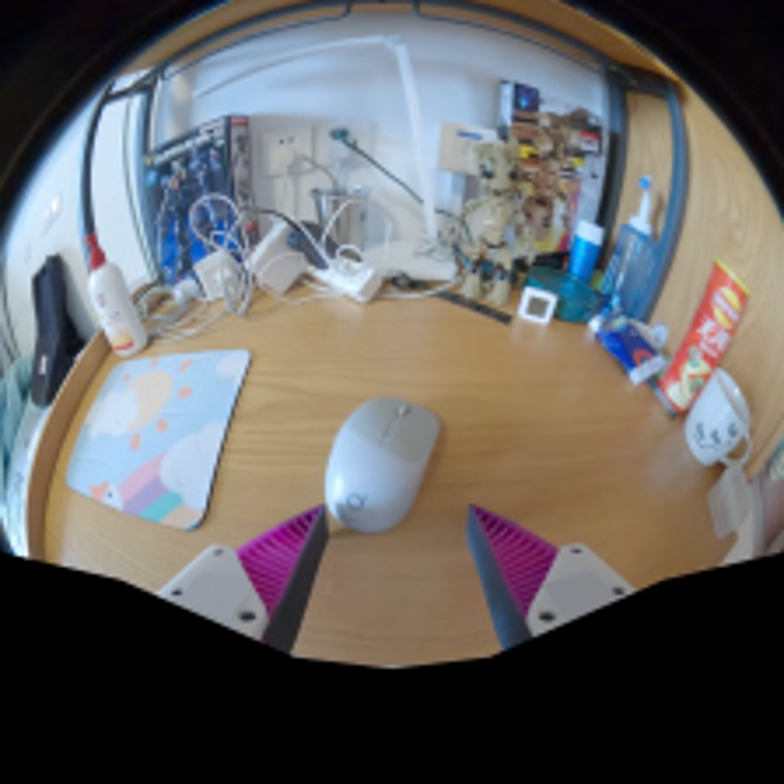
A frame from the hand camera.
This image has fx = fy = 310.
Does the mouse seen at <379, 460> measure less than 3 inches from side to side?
yes
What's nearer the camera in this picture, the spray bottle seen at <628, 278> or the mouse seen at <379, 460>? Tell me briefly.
Going with the mouse.
